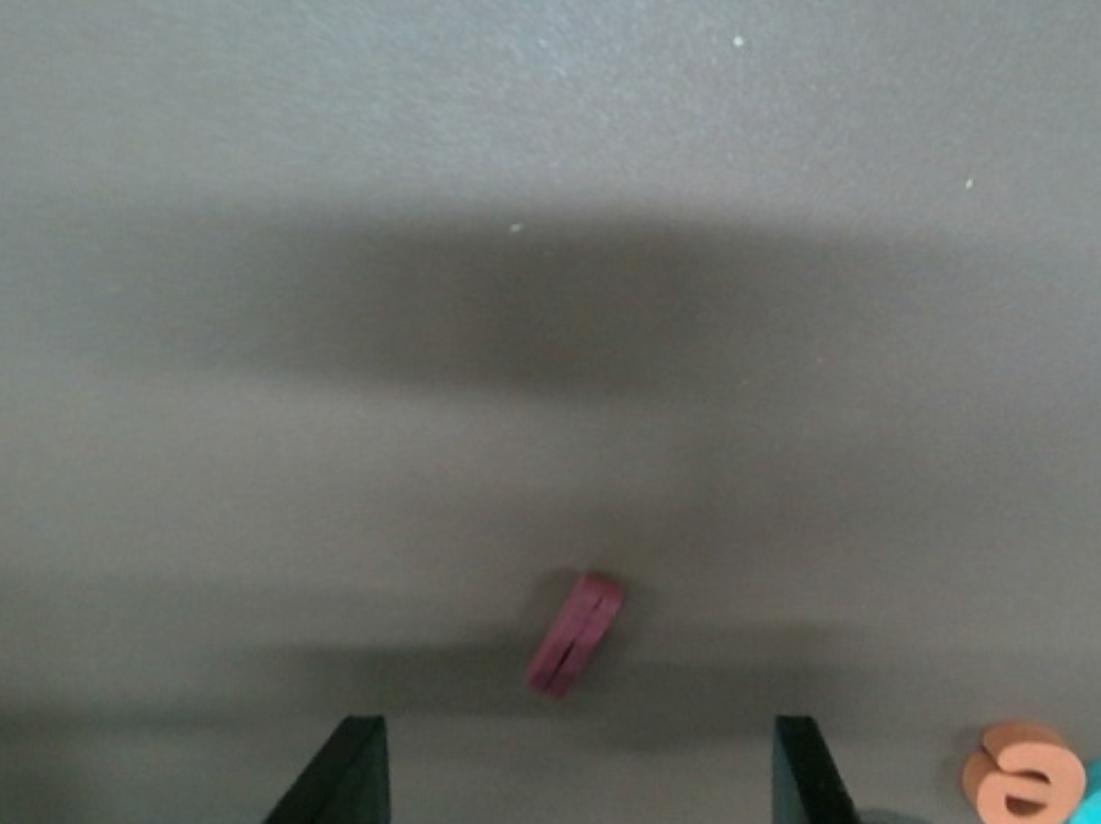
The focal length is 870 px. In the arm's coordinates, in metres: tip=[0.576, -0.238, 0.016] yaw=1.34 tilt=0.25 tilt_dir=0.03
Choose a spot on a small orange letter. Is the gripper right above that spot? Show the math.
Small orange letter: at (1023, 782)
Going straight down, the gripper lands at: (578, 685)
Error right in the image ≈ 0.099 m
Error up in the image ≈ -0.028 m
Image right, in the arm's axes = (cos(yaw), sin(yaw)) = (cos(1.34), sin(1.34)) = (0.229, 0.973)
Image up, in the arm's axes = (-sin(yaw), cos(yaw)) = (-0.973, 0.229)
Move = error right * image right + error up * image up = 0.099 * (0.229, 0.973) + (-0.028) * (-0.973, 0.229) = (0.050, 0.090) m
Target = tip + move = (0.576, -0.238) + (0.050, 0.090) = (0.626, -0.148) m
Distance to move = sqrt(0.050^2 + 0.090^2) = 0.103 m
Lined up (within 0.02 m)? 0.103 >= 0.02, so no
